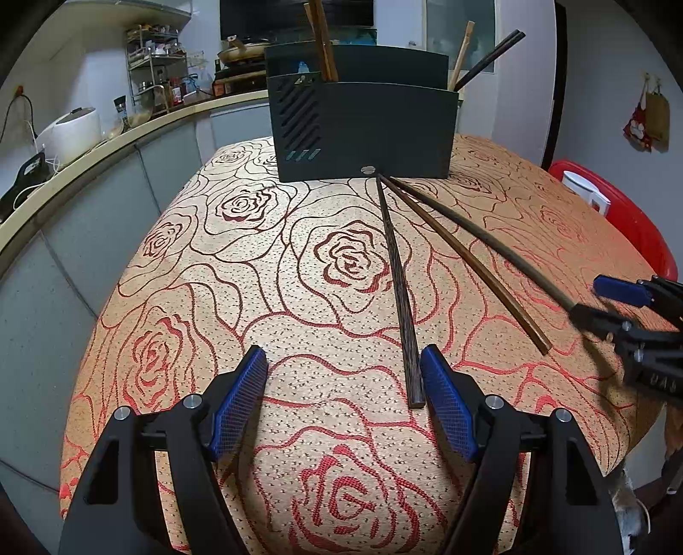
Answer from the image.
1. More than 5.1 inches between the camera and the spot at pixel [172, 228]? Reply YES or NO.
YES.
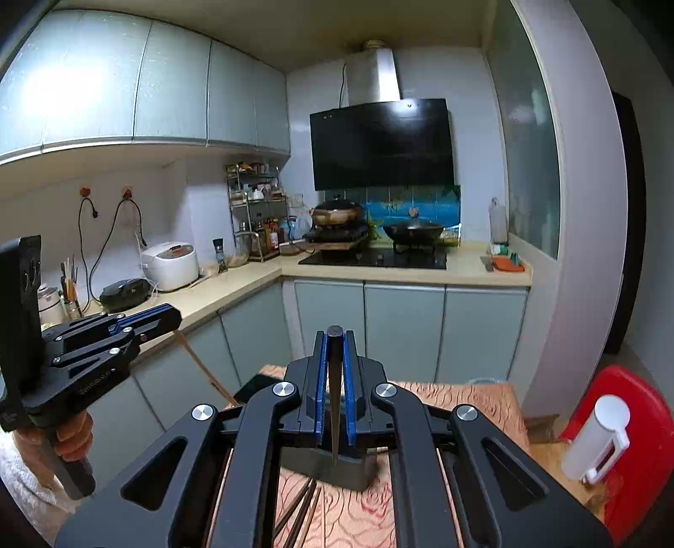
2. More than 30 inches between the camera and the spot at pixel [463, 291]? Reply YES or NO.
YES.
